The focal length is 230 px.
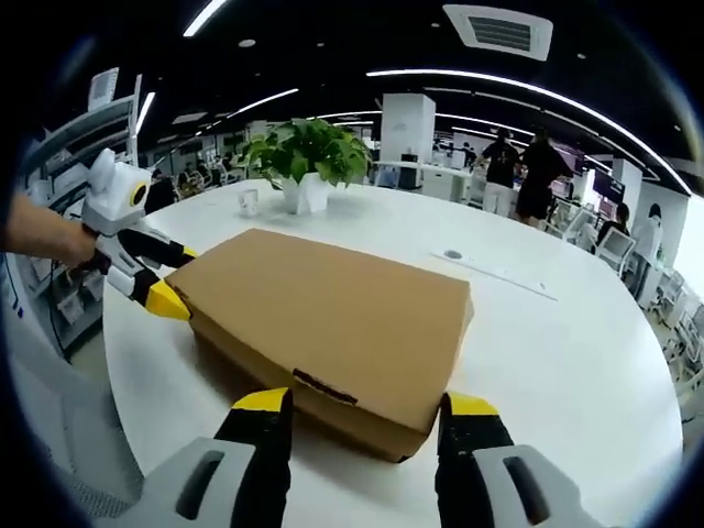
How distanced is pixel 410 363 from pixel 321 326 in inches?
2.31

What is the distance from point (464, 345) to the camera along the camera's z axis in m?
0.26

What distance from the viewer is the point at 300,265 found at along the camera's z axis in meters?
0.20

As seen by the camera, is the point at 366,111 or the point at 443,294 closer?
the point at 443,294

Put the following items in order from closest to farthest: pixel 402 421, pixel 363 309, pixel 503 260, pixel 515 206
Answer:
pixel 402 421, pixel 363 309, pixel 503 260, pixel 515 206

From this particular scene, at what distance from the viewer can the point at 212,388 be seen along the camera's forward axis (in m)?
0.19

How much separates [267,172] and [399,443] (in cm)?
73.6

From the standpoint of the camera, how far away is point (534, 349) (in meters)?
0.24

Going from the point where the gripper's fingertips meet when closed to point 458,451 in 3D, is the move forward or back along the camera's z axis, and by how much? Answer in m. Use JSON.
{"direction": "back", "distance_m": 0.070}

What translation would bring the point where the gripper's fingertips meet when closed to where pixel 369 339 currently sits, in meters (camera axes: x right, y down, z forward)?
(-0.007, -0.023, 0.005)

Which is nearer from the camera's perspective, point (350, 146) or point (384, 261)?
point (384, 261)

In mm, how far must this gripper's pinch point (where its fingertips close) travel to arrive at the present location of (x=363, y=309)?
47

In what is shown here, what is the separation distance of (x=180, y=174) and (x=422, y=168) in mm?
5673

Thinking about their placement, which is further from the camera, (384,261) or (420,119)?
(420,119)

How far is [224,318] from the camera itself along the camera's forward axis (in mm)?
150

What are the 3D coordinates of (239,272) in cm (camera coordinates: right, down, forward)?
(-11.8, -1.1, 20.2)

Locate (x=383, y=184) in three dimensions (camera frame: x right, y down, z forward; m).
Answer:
(0.397, -1.809, 3.931)

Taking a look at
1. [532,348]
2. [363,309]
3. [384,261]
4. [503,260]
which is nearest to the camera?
[363,309]

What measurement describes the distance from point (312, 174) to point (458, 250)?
441 mm

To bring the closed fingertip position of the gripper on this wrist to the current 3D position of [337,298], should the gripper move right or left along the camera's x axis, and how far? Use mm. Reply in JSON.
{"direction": "left", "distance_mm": 28}

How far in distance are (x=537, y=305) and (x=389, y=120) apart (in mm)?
5536

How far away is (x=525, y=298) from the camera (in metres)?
0.34

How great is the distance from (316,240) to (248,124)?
6899mm

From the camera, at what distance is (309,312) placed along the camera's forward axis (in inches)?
6.00

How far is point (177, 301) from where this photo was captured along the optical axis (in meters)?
0.16

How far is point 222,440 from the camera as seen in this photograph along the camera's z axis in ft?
0.19

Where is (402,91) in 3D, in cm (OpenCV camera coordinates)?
(94.8, -449.8, 399.5)
